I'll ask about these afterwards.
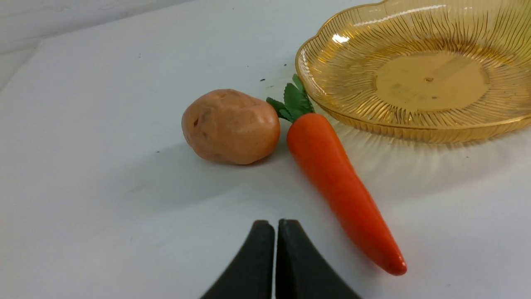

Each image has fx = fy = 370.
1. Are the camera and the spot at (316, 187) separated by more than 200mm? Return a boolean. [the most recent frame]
true
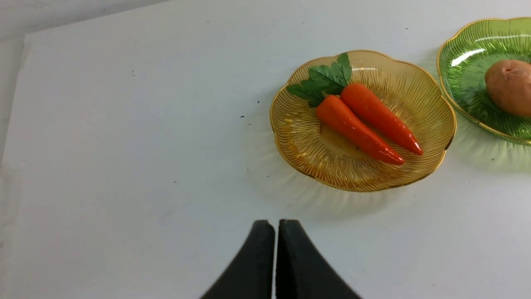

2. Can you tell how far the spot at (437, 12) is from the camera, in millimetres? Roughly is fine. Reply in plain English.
Its depth is about 650mm.
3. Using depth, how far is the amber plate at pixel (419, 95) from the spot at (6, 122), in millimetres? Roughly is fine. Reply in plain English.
Best guess: 646mm.
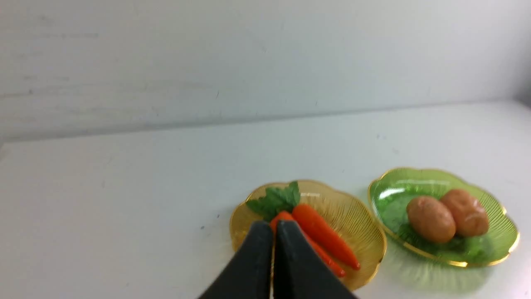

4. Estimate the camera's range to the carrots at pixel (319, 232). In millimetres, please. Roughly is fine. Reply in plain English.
I'd say 582mm.
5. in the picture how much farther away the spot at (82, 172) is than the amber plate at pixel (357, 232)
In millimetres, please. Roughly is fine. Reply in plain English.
Estimated 101mm.
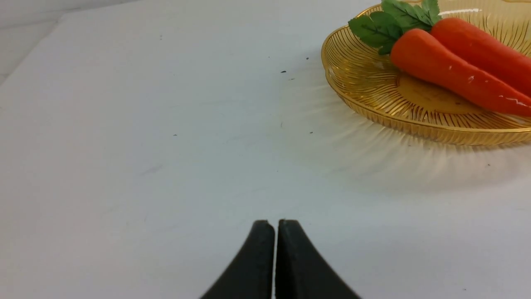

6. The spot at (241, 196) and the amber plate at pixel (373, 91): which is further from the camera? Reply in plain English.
The amber plate at pixel (373, 91), I'd say.
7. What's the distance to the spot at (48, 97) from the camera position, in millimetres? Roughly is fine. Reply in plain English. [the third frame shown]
Approximately 773mm.
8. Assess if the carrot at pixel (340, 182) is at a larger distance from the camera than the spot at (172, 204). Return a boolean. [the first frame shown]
false
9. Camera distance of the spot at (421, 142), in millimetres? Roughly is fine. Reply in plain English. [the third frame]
It's 945mm away.
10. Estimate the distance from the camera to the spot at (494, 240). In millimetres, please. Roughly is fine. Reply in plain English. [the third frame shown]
It's about 651mm away.
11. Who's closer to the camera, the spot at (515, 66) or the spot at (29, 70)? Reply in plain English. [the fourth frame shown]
The spot at (515, 66) is the nearer one.
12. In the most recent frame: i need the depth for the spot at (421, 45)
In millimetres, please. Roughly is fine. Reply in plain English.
Depth: 356mm.
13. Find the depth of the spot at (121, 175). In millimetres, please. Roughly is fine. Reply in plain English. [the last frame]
Close to 336mm.
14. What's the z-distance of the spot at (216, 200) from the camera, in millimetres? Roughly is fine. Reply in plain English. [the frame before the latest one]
Roughly 698mm.
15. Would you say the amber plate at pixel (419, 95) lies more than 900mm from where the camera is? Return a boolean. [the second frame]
false
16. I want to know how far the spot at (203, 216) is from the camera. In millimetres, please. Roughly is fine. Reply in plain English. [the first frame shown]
About 300mm from the camera.
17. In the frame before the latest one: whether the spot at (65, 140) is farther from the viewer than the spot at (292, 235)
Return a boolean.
true
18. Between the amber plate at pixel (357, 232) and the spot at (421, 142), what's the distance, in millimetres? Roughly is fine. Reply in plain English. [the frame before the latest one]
They're about 423mm apart.
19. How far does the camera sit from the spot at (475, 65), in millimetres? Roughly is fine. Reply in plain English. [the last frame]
Estimated at 329mm.
